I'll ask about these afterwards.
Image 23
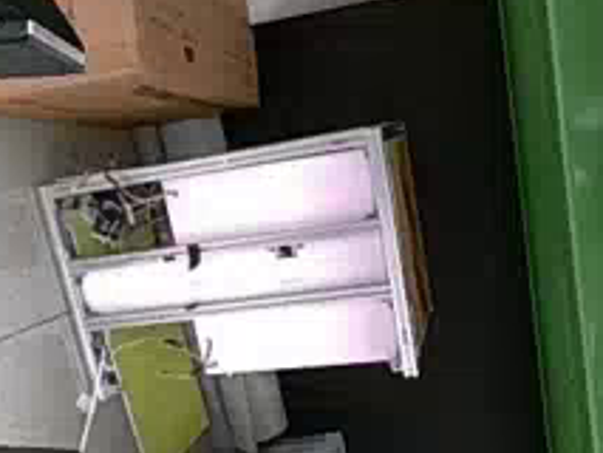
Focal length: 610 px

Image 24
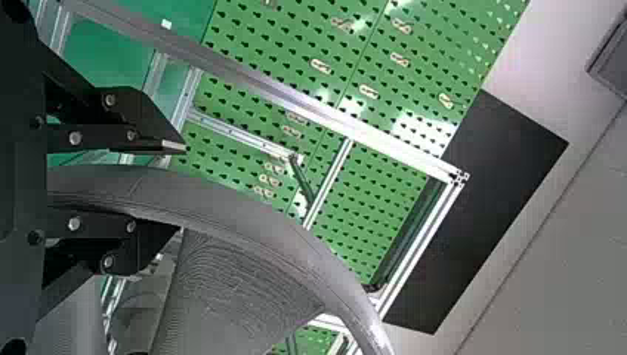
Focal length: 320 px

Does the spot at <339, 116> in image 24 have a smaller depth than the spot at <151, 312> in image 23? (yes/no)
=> yes
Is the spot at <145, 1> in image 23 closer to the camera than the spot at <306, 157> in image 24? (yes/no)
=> yes
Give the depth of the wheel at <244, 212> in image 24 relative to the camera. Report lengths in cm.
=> about 13.0 cm
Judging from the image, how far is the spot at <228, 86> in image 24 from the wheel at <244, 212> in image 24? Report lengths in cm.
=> about 103.8 cm
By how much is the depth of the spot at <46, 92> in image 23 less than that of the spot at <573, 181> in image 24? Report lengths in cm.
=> 80.9 cm
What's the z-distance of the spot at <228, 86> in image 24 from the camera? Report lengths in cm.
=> about 108.0 cm
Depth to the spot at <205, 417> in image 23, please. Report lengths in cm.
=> about 129.7 cm
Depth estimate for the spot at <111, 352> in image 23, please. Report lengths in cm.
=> about 102.4 cm
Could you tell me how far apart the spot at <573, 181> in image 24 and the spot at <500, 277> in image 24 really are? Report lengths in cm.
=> about 62.0 cm
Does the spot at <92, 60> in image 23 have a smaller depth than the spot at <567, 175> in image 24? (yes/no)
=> yes
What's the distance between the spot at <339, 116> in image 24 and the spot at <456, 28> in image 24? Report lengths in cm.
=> about 108.7 cm
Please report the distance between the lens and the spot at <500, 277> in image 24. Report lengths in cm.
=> about 172.9 cm
